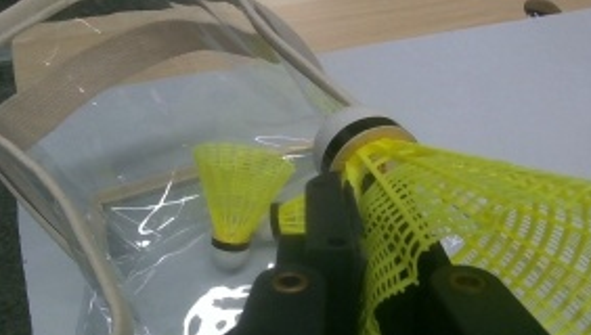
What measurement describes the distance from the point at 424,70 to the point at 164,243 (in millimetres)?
280

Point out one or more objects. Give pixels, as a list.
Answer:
- yellow shuttlecock (504,229)

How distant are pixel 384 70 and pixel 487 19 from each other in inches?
6.81

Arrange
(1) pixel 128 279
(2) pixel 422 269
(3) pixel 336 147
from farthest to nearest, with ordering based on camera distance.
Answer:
1. (1) pixel 128 279
2. (3) pixel 336 147
3. (2) pixel 422 269

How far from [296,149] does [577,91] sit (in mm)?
298

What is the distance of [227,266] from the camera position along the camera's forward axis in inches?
12.23

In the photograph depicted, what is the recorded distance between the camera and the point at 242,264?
1.034 ft

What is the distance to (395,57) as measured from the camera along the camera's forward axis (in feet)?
1.408

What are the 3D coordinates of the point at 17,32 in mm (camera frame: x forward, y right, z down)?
(225, -134, -65)

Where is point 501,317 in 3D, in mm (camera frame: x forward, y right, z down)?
(62, 29, 21)

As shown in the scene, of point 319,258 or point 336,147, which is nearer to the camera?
point 319,258

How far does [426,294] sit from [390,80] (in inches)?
14.34

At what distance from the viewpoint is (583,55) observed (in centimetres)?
46.9

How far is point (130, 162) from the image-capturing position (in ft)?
1.127

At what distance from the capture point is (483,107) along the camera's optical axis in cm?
41.8

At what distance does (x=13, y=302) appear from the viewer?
3.046 ft

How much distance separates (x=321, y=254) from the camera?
81 mm

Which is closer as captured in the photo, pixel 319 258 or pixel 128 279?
pixel 319 258
